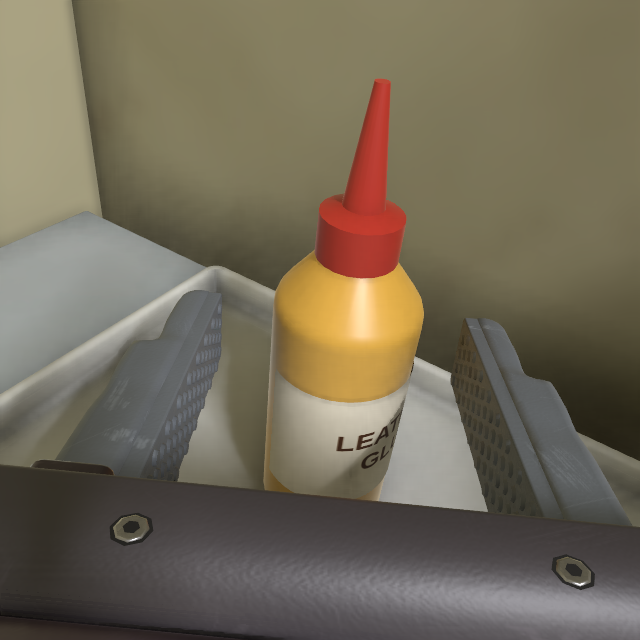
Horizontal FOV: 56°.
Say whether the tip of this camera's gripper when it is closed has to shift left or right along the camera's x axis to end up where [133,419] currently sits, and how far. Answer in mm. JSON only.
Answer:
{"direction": "left", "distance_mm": 38}

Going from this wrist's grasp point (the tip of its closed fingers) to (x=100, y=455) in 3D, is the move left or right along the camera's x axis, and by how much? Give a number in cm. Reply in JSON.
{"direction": "left", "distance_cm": 4.0}

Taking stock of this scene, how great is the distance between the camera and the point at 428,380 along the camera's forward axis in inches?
9.07

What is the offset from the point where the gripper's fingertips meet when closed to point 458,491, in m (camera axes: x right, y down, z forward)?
(0.041, 0.052, 0.037)

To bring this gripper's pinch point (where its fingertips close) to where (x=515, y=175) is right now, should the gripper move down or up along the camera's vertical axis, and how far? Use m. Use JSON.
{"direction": "up", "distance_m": 0.057}

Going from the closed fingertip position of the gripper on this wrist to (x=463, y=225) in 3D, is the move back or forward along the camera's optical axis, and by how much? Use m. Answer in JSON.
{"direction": "forward", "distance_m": 0.078}

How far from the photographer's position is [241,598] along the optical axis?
0.062m

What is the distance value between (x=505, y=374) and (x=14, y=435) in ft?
0.526

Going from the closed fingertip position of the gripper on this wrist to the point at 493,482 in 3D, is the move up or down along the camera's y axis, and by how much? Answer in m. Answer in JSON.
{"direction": "down", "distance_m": 0.027}

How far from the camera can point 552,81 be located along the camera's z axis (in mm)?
199

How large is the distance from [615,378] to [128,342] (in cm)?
19.1

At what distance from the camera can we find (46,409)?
21.1 cm

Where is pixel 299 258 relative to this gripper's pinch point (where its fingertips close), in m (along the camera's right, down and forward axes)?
(-0.015, -0.035, 0.135)

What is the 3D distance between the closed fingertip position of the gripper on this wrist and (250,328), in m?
0.100

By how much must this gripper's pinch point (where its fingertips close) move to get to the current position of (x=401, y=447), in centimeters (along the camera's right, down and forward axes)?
(2.3, 4.0, 4.9)

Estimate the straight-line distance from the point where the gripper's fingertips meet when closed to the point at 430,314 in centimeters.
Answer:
11.7

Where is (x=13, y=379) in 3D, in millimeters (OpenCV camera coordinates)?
(-116, 22, 228)

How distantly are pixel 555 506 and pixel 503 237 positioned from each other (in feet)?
0.504

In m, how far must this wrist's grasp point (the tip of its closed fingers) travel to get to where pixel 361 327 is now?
0.028

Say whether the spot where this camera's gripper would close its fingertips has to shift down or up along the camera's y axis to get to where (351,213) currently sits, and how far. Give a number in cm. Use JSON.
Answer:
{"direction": "up", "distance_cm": 2.8}
